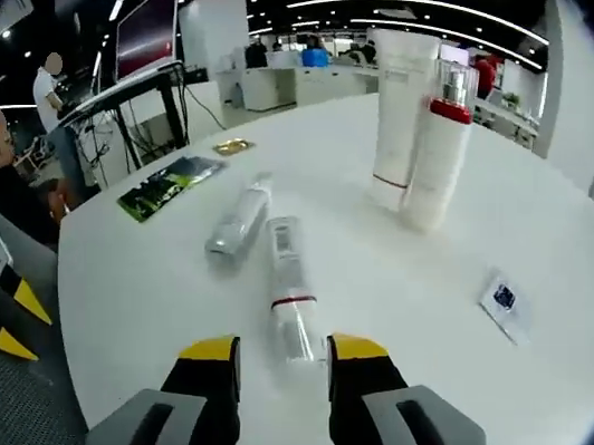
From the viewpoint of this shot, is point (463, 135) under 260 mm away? Yes.
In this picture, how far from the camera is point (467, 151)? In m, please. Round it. About 0.40 m.
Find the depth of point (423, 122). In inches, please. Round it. About 7 in.
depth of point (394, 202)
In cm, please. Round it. About 24 cm.
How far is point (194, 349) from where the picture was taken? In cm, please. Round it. About 8 cm.
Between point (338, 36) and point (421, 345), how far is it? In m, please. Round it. About 5.86 m.
